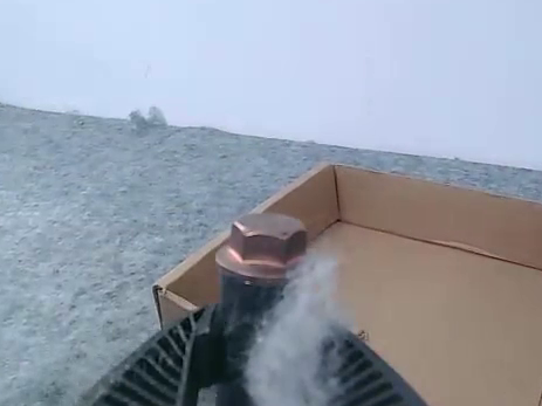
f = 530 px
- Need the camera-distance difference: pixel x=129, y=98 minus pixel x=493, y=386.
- The extra depth of pixel x=129, y=98 over pixel x=493, y=386 is 313 mm.
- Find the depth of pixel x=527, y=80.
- Relative to the camera, pixel x=527, y=80 sits at a depth of 358 mm.
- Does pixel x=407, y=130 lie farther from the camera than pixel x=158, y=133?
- No
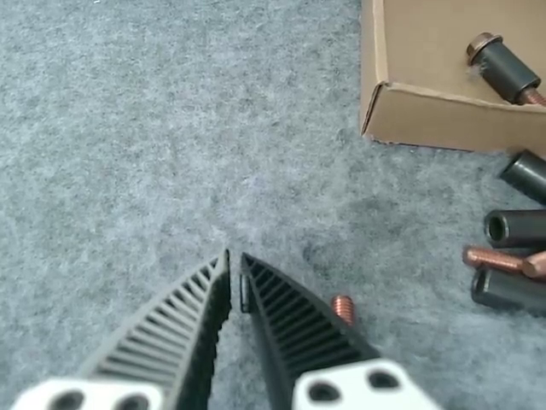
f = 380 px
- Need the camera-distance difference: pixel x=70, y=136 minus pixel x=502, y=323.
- The extra depth of pixel x=70, y=136 over pixel x=502, y=323 is 43 mm.
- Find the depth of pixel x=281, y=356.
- Relative to the camera, pixel x=281, y=356 sits at a depth of 86 mm.
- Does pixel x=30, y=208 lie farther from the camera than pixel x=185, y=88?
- No
